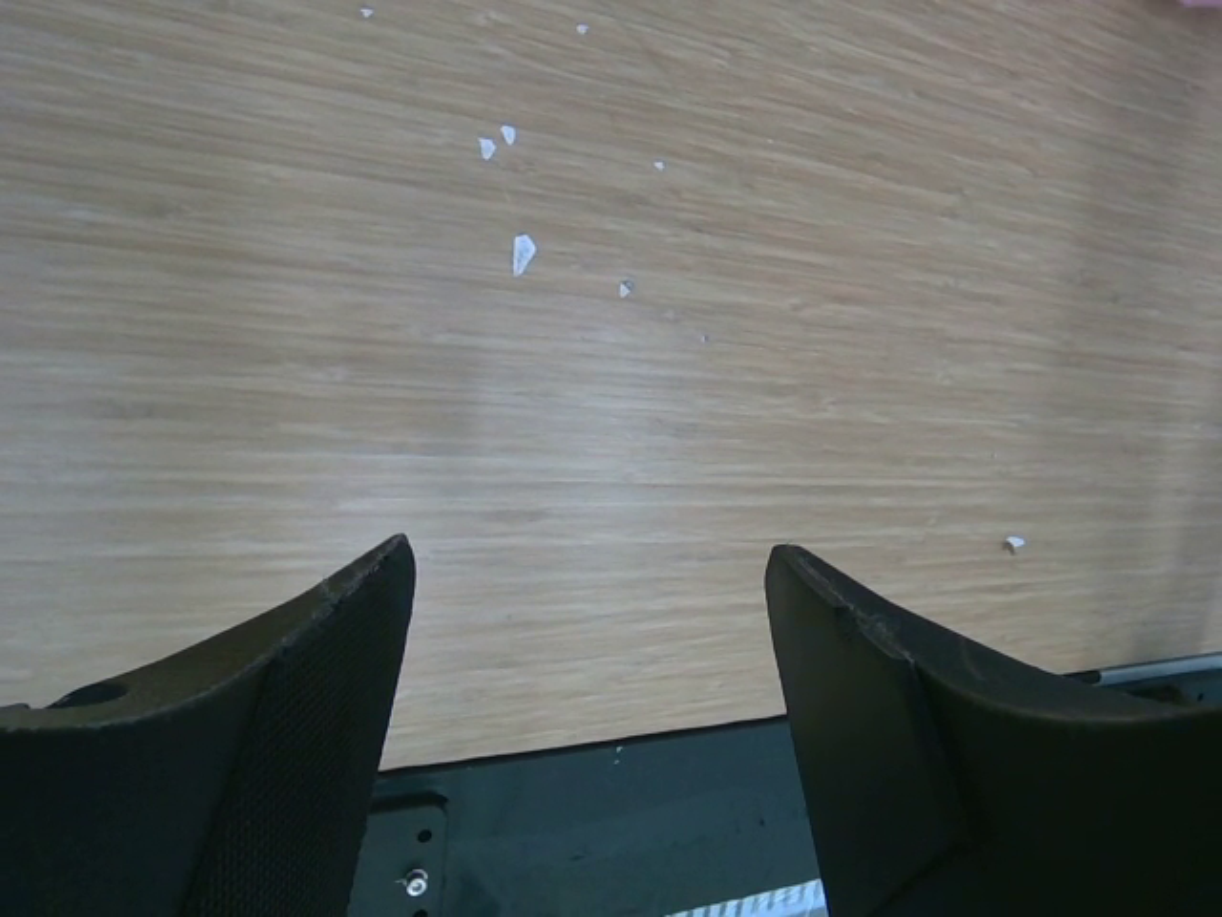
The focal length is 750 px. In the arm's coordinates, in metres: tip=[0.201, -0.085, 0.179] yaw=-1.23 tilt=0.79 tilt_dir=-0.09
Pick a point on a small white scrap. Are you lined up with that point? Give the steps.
Small white scrap: at (524, 247)
Spot straight below the gripper: (436, 440)
Offset right in the image ~ 0.037 m
Offset up in the image ~ 0.076 m
Image right, in the arm's axes = (cos(yaw), sin(yaw)) = (cos(-1.23), sin(-1.23)) = (0.334, -0.942)
Image up, in the arm's axes = (-sin(yaw), cos(yaw)) = (0.942, 0.334)
Move = offset right * image right + offset up * image up = 0.037 * (0.334, -0.942) + 0.076 * (0.942, 0.334) = (0.084, -0.009) m
Target = tip + move = (0.201, -0.085) + (0.084, -0.009) = (0.285, -0.094) m
Length of the move = sqrt(0.084**2 + (-0.009)**2) = 0.084 m
Lined up (within 0.02 m)? 0.084 >= 0.02, so no
